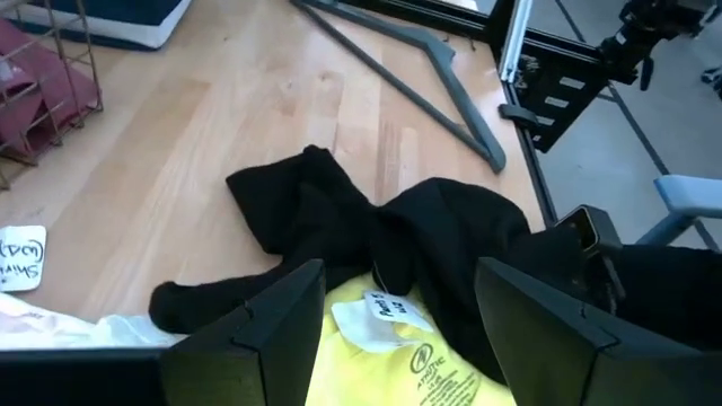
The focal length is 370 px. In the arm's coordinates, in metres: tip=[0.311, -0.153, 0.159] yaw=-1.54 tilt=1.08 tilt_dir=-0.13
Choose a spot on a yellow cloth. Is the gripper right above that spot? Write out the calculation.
Yellow cloth: pixel (397, 363)
Where the gripper would land: (331, 365)
Error right in the image ≈ 0.037 m
Error up in the image ≈ 0.006 m
Image right, in the arm's axes = (cos(yaw), sin(yaw)) = (cos(-1.54), sin(-1.54)) = (0.031, -1.000)
Image up, in the arm's axes = (-sin(yaw), cos(yaw)) = (1.000, 0.031)
Move = error right · image right + error up · image up = 0.037 · (0.031, -1.000) + 0.006 · (1.000, 0.031) = (0.007, -0.037) m
Goal = tip + move = (0.311, -0.153) + (0.007, -0.037) = (0.318, -0.190) m
Distance to move = √(0.007² + (-0.037)²) = 0.038 m
Lined up (within 0.02 m)? 0.038 ≥ 0.02, so no
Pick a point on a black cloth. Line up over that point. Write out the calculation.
Black cloth: pixel (384, 230)
Where the gripper would land: (331, 365)
Error right in the image ≈ 0.029 m
Error up in the image ≈ 0.087 m
Image right, in the arm's axes = (cos(yaw), sin(yaw)) = (cos(-1.54), sin(-1.54)) = (0.031, -1.000)
Image up, in the arm's axes = (-sin(yaw), cos(yaw)) = (1.000, 0.031)
Move = error right · image right + error up · image up = 0.029 · (0.031, -1.000) + 0.087 · (1.000, 0.031) = (0.088, -0.026) m
Goal = tip + move = (0.311, -0.153) + (0.088, -0.026) = (0.399, -0.179) m
Distance to move = √(0.088² + (-0.026)²) = 0.092 m
Lined up before the move (within 0.02 m)? 0.092 ≥ 0.02, so no
